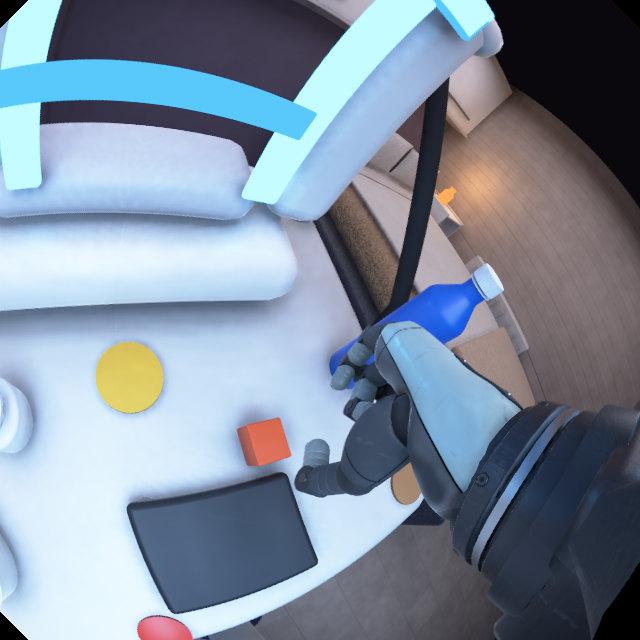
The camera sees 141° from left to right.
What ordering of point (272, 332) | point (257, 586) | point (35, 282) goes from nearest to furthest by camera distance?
point (35, 282), point (257, 586), point (272, 332)

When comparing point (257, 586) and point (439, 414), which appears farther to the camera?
point (257, 586)

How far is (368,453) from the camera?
0.304 ft

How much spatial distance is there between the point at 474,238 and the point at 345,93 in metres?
2.963

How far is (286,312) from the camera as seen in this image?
0.395 m

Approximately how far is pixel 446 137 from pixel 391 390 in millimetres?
3677

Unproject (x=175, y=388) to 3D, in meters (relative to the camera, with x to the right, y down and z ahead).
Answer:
(-0.159, 0.076, 0.251)

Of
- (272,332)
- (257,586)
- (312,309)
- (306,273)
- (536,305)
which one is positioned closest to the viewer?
(257,586)

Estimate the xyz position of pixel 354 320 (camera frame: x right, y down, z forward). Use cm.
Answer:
(6.3, 0.1, 47.7)

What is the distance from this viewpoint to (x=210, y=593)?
13.4 cm

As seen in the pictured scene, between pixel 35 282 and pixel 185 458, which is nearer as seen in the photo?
pixel 35 282

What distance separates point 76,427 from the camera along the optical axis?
0.536 feet

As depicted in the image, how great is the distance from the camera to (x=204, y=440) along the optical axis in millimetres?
241

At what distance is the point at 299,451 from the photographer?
0.969 feet

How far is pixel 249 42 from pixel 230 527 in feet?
8.379

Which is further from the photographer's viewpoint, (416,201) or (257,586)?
(416,201)

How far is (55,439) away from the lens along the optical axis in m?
0.142

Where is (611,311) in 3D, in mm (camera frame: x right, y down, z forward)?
(2719, -79, 1325)

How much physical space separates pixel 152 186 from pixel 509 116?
3619 mm

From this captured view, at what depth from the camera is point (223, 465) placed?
9.38 inches

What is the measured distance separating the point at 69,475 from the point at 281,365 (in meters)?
0.297

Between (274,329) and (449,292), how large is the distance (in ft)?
0.775

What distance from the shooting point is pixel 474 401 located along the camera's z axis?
6.7cm
